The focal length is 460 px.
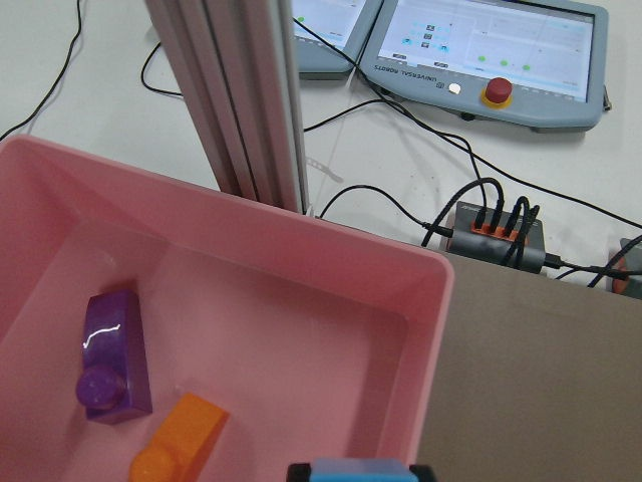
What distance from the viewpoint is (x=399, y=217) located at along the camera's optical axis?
1.747 ft

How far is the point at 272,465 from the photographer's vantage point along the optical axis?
0.32 m

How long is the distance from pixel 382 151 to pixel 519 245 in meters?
0.22

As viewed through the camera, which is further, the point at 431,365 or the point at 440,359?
the point at 440,359

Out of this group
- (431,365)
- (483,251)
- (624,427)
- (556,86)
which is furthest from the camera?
(556,86)

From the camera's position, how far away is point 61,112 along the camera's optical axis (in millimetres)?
613

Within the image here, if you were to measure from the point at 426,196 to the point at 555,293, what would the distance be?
20.4cm

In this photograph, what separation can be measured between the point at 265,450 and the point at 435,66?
19.40 inches

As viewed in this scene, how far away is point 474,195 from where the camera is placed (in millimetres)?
543

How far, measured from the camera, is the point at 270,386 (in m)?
0.35

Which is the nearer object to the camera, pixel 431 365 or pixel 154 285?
pixel 431 365

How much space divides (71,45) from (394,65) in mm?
465

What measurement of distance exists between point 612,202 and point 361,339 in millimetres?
374

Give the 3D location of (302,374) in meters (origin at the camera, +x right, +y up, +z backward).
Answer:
(-0.015, -0.101, -0.350)

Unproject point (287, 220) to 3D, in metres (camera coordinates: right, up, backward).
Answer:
(-0.023, 0.012, -0.301)

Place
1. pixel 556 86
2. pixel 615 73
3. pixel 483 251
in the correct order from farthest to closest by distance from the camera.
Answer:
pixel 615 73 > pixel 556 86 > pixel 483 251

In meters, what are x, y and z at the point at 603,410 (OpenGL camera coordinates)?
(0.205, -0.125, -0.337)

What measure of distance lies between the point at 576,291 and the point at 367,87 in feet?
1.23

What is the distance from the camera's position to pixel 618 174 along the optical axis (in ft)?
1.82

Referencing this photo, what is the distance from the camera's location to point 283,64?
0.23 m

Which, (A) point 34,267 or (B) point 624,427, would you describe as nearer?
(B) point 624,427

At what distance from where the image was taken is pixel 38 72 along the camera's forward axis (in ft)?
2.12

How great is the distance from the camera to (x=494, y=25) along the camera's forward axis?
0.63m
